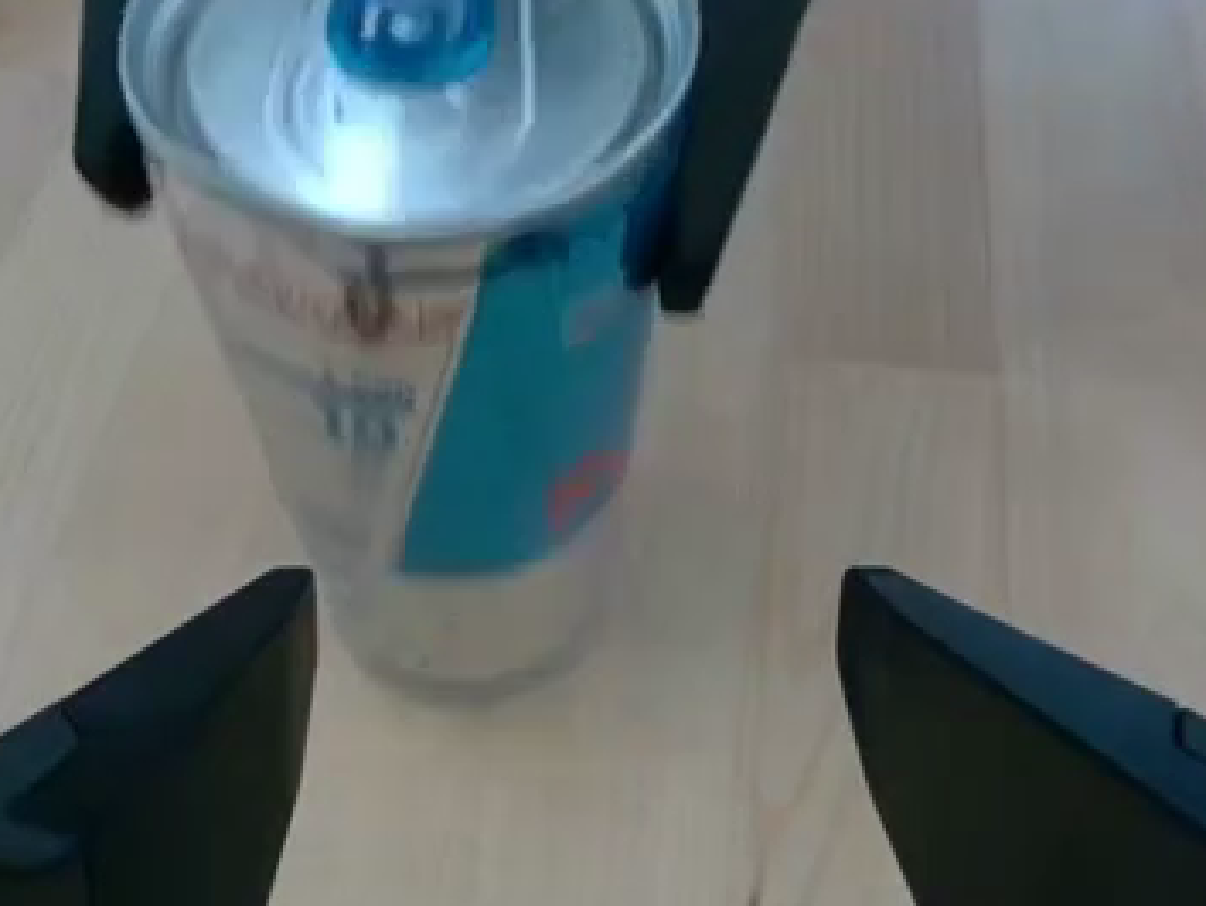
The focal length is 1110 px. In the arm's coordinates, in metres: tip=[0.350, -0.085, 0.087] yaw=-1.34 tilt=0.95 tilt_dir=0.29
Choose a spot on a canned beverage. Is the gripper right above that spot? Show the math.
Canned beverage: at (410, 28)
Spot straight below the gripper: (572, 843)
Error right in the picture ≈ -0.012 m
Error up in the picture ≈ 0.037 m
Picture right, in the arm's axes = (cos(yaw), sin(yaw)) = (cos(-1.34), sin(-1.34)) = (0.229, -0.973)
Picture up, in the arm's axes = (-sin(yaw), cos(yaw)) = (0.973, 0.229)
Move = error right × picture right + error up × picture up = -0.012 × (0.229, -0.973) + 0.037 × (0.973, 0.229) = (0.033, 0.020) m
New position = tip + move = (0.350, -0.085) + (0.033, 0.020) = (0.383, -0.065) m
Length of the move = √(0.033² + 0.020²) = 0.039 m
Lined up (within 0.02 m)? 0.039 ≥ 0.02, so no
